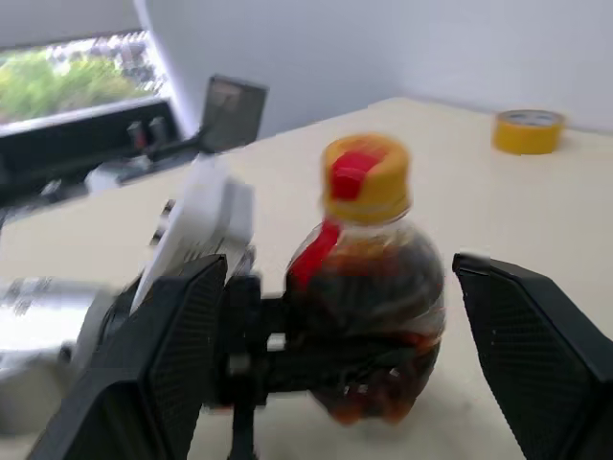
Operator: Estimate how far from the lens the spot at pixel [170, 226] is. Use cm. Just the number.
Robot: 13
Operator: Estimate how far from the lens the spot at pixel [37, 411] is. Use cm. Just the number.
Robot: 15
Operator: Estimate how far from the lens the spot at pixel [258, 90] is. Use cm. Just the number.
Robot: 91
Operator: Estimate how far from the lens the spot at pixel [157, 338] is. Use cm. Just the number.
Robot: 6
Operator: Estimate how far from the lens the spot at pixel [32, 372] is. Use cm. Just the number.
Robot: 14
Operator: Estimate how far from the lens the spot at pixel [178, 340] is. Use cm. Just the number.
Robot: 7
